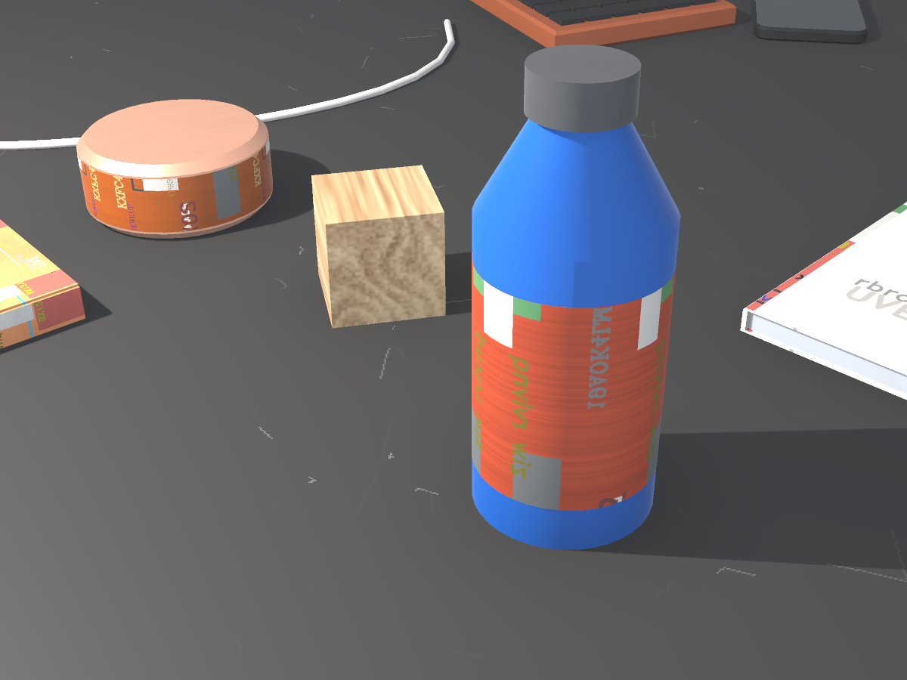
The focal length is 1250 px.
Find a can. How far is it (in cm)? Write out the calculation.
Location: (175, 168)
Edges: (81, 178), (269, 159)
Size in the image = sqrt((269 - 81)**2 + (178 - 159)**2) = 189 px
Real size ~ 8.2 cm
Distance = focal length * real size / size in the image = 1250 * 8.2 / 189 = 54.2 cm
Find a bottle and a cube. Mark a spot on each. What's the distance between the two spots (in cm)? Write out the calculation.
Bottle: pixel (571, 309), depth ~ 32.9 cm
Cube: pixel (379, 245), depth ~ 46.8 cm
Gap in the image plane ~ 6.5 cm
Depth gap = 46.8 - 32.9 = 13.9 cm
Distance = sqrt(gap in the image plane**2 + depth gap**2) = sqrt(6.5**2 + 13.9**2) = 15.3 cm
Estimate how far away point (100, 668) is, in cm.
33.4
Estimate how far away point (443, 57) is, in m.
0.74
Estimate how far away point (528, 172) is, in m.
0.33
